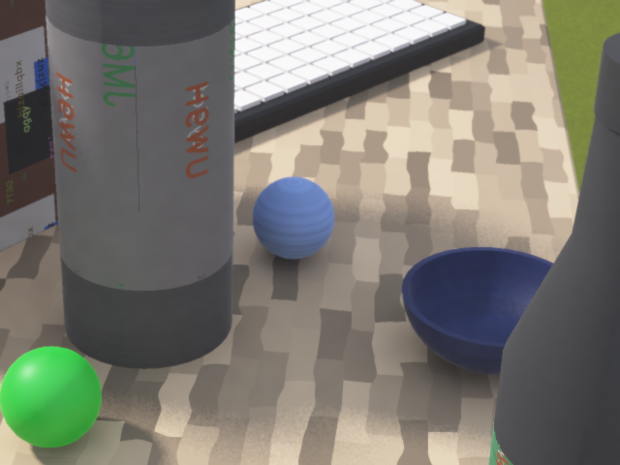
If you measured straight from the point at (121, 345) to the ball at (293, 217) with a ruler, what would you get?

around 11.2 cm

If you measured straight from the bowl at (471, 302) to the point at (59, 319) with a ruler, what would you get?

around 18.9 cm

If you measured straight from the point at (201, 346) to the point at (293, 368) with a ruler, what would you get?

around 4.1 cm

